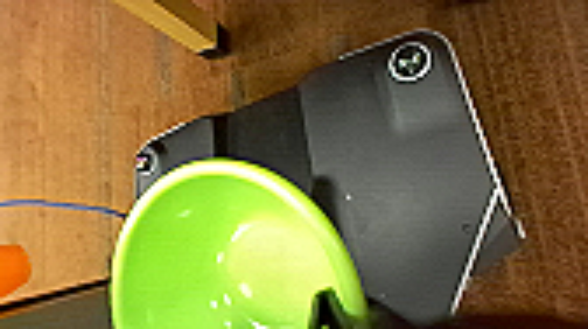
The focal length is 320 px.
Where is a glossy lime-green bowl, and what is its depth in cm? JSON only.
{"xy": [232, 250], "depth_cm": 16.6}
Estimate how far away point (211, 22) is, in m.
0.844
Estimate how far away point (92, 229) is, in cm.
117.9
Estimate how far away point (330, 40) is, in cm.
78.5
